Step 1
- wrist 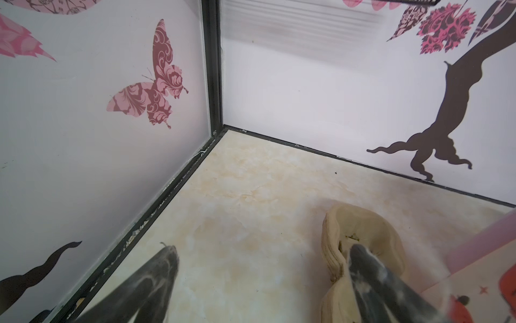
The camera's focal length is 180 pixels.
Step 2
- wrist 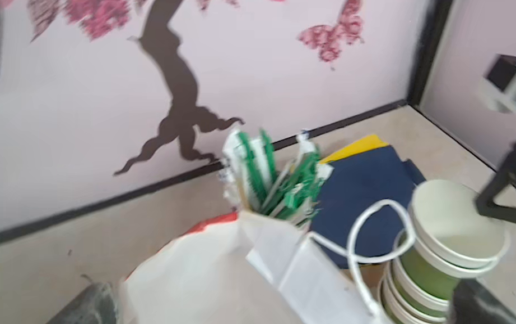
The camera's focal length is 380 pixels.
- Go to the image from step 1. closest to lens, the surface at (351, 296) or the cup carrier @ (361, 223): surface at (351, 296)
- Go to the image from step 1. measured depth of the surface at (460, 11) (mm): 334
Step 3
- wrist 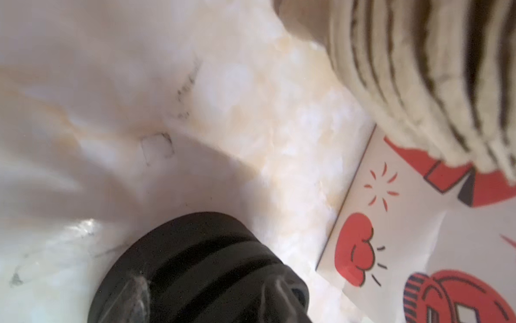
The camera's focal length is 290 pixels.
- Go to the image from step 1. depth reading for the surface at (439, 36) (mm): 361
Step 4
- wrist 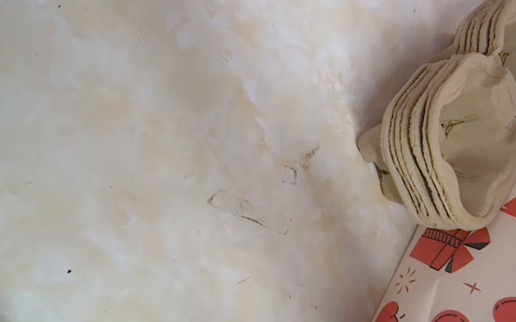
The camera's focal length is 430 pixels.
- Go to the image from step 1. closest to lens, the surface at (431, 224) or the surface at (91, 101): surface at (91, 101)
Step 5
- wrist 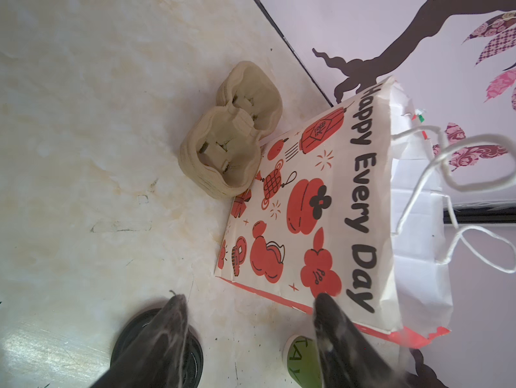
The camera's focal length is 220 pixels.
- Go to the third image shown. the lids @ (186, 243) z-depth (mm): 117
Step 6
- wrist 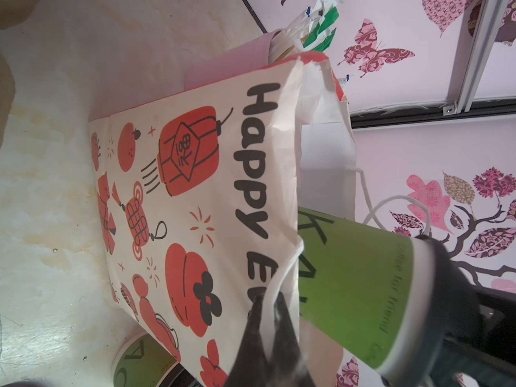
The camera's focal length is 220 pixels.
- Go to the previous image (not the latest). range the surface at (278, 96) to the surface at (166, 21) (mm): 219
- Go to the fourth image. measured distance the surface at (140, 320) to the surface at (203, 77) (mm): 150
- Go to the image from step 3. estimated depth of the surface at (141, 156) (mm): 106
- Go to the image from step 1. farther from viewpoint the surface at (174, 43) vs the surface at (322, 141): surface at (322, 141)
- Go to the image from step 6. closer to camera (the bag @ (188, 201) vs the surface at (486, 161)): bag @ (188, 201)
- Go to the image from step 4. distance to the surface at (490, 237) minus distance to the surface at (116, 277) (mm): 65
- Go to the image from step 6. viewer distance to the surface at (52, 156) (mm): 225
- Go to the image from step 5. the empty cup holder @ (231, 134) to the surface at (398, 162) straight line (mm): 228
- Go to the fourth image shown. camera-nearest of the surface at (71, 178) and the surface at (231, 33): surface at (71, 178)
